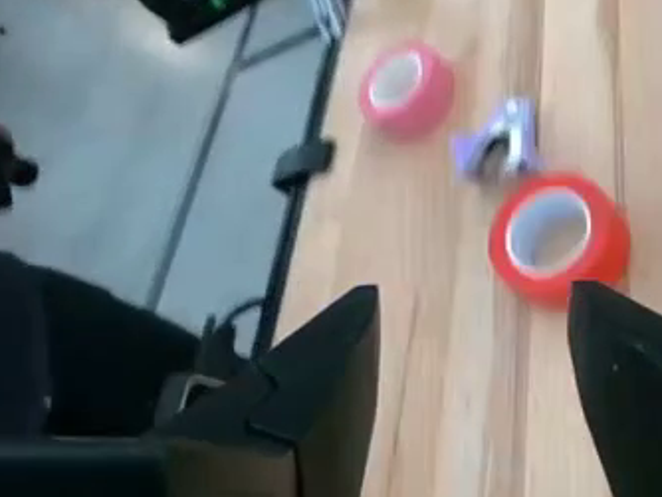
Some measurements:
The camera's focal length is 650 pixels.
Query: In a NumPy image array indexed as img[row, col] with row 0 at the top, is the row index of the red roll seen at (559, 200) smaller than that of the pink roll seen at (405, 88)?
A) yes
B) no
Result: B
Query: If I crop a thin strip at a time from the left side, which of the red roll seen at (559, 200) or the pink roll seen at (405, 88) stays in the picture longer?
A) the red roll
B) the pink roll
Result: A
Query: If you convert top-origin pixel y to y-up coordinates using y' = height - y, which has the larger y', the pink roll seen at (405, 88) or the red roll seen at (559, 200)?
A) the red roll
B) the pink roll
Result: B
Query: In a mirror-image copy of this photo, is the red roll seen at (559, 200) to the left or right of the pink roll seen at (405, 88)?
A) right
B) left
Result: B
